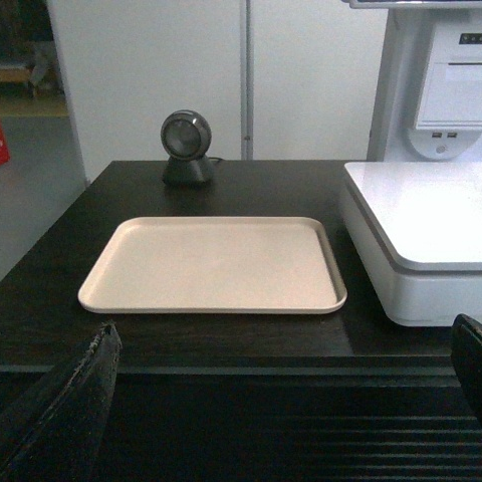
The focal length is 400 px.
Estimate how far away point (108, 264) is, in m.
0.519
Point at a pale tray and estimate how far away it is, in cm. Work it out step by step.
Location: (160, 265)
Endpoints: (94, 265), (335, 265)
Size in pixels = 335 − 94 = 241 px
Actual size ≈ 30.1 cm
Distance = focal length × actual size ÷ size in pixels = 400 × 30.1 ÷ 241 = 50.0 cm
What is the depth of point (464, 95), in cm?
58.7
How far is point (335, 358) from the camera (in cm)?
38.2
